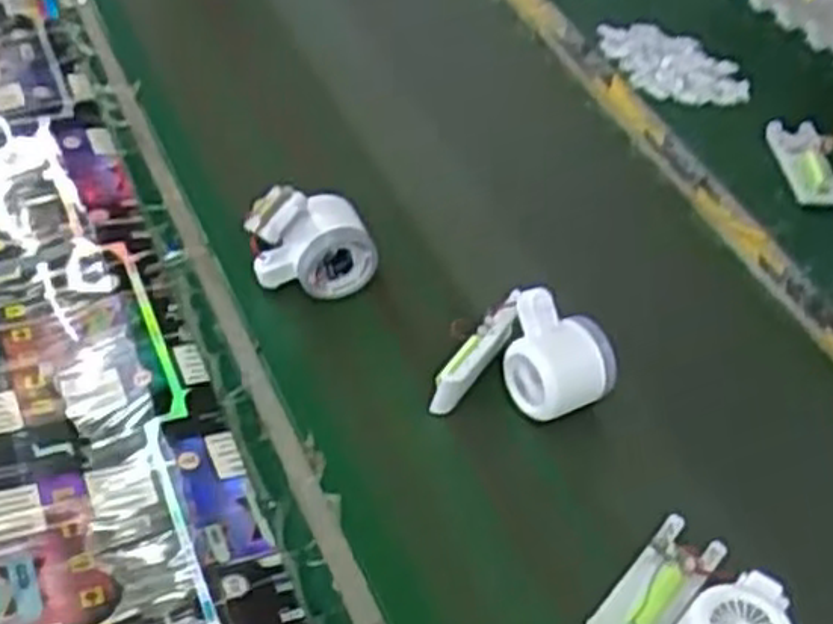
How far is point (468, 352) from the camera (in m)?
0.69
